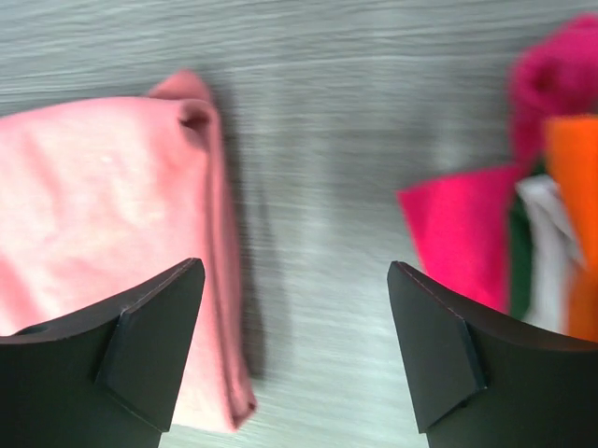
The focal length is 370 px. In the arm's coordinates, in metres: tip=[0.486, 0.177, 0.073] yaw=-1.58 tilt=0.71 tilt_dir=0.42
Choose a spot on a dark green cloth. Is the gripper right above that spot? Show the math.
Dark green cloth: at (519, 229)
Where the gripper would land: (327, 236)
Gap right in the image ≈ 0.084 m
Gap up in the image ≈ 0.019 m
Image right, in the arm's axes = (cos(yaw), sin(yaw)) = (cos(-1.58), sin(-1.58)) = (-0.009, -1.000)
Image up, in the arm's axes = (-sin(yaw), cos(yaw)) = (1.000, -0.009)
Move = gap right × image right + gap up × image up = 0.084 × (-0.009, -1.000) + 0.019 × (1.000, -0.009) = (0.018, -0.084) m
Target = tip + move = (0.486, 0.177) + (0.018, -0.084) = (0.504, 0.093) m
Length of the move = √(0.018² + (-0.084)²) = 0.086 m
Lined up (within 0.02 m)? 0.086 ≥ 0.02, so no
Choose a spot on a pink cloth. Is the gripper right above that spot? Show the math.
Pink cloth: at (115, 193)
Where the gripper would land: (327, 236)
Gap right in the image ≈ -0.108 m
Gap up in the image ≈ 0.021 m
Image right, in the arm's axes = (cos(yaw), sin(yaw)) = (cos(-1.58), sin(-1.58)) = (-0.009, -1.000)
Image up, in the arm's axes = (-sin(yaw), cos(yaw)) = (1.000, -0.009)
Move = gap right × image right + gap up × image up = -0.108 × (-0.009, -1.000) + 0.021 × (1.000, -0.009) = (0.022, 0.108) m
Target = tip + move = (0.486, 0.177) + (0.022, 0.108) = (0.508, 0.285) m
Length of the move = √(0.022² + 0.108²) = 0.110 m
Lined up (within 0.02 m)? 0.110 ≥ 0.02, so no
